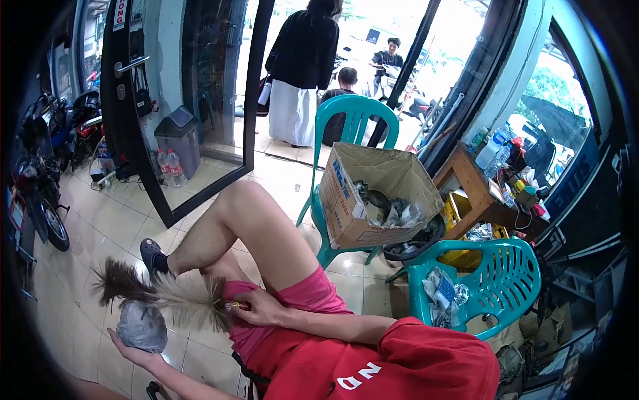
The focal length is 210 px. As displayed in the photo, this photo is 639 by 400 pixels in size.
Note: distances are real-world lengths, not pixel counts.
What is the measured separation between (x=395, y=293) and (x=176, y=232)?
1.49 metres

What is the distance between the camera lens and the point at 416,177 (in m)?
0.86

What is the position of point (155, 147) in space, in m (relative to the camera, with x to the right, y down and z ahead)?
(-1.403, -0.411, 1.237)

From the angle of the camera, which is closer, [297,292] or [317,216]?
[297,292]

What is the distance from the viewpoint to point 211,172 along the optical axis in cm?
146.7

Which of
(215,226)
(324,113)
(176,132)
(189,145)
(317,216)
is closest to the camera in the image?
(215,226)

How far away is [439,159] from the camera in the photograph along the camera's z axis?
4.624 ft

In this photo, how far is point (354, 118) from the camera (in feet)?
2.71

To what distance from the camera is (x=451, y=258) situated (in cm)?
137.1

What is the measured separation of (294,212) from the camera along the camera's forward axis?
1431 millimetres

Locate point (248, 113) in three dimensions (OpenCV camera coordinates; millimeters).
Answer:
(-481, -530, 1163)

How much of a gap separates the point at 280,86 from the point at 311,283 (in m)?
1.66

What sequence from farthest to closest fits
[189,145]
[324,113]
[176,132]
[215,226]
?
1. [189,145]
2. [176,132]
3. [324,113]
4. [215,226]

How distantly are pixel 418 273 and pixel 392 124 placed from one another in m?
0.75

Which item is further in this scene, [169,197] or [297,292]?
[169,197]

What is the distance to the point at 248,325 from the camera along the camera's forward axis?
41.0cm

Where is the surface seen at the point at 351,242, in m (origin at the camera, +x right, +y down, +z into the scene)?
(0.103, 0.170, 0.748)

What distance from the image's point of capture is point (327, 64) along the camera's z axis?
5.093 feet

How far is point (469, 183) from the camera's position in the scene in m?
1.03

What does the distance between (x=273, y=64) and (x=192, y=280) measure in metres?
1.84

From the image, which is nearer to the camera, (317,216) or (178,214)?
(317,216)

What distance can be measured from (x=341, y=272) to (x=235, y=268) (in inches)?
36.07

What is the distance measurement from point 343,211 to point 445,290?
0.72 metres
